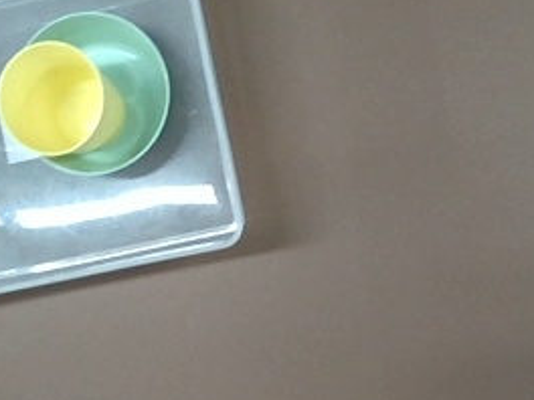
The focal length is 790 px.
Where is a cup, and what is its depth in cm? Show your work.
Position in the image: (57, 104)
Opposite edges: (15, 55), (95, 148)
Size in pixels = sqrt((95 - 15)^2 + (148 - 55)^2) = 123 px
Actual size ≈ 8.6 cm
Depth = focal length * actual size / size in pixels = 790 * 8.6 / 123 = 55.2 cm
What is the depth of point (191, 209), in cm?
62.5
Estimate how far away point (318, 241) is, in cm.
62.0
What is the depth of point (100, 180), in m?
0.627
